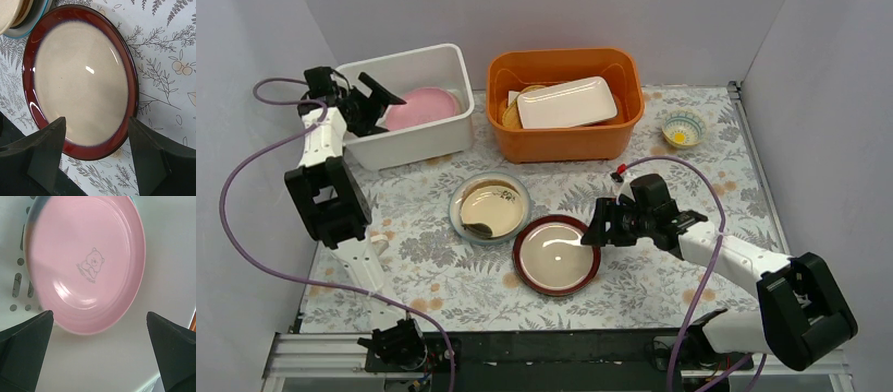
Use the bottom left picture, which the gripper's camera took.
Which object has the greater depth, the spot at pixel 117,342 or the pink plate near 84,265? The spot at pixel 117,342 is more distant.
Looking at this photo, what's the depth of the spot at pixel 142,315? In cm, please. 30.9 cm.
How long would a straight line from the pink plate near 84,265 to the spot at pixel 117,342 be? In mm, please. Roughly 136 mm in a straight line.
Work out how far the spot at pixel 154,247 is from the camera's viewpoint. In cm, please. About 29.5 cm.
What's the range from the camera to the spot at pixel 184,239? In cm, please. About 26.3 cm.
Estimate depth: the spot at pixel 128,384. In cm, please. Approximately 18.7 cm.
